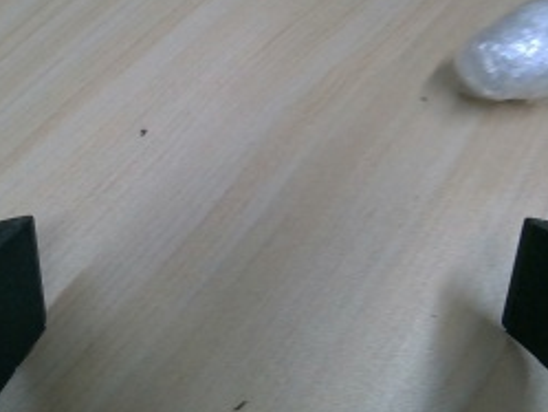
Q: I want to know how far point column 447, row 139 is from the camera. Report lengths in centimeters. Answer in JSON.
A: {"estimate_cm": 12.3}
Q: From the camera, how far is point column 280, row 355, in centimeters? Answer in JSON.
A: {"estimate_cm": 9.6}
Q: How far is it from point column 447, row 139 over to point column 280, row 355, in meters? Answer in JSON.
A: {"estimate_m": 0.068}
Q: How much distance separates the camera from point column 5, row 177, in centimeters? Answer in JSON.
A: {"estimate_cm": 10.8}
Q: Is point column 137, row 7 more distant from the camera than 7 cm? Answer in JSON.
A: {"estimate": true}
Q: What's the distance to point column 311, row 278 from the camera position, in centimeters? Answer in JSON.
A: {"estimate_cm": 10.4}
